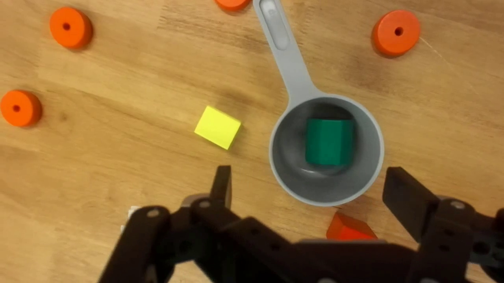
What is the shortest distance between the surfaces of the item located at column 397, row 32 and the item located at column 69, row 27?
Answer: around 25.7 cm
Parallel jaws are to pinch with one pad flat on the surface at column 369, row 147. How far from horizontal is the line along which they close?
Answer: around 7°
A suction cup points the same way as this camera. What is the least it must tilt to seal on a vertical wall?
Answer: around 80°
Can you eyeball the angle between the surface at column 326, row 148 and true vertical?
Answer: around 88°
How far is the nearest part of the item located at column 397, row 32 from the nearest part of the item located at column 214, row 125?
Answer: around 13.3 cm
